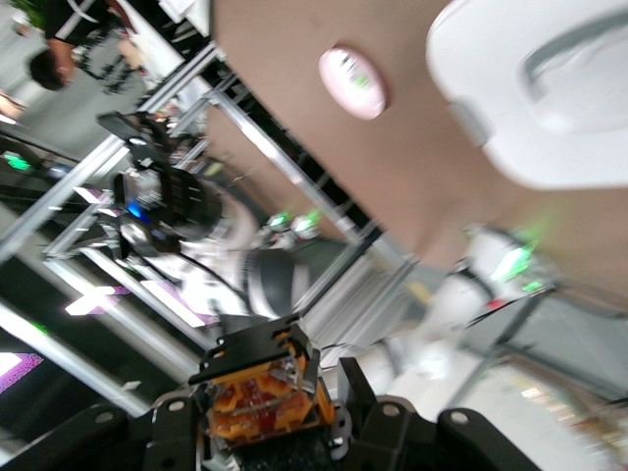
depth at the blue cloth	not visible
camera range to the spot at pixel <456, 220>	1060 mm
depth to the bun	no bun in view
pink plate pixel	<351, 84>
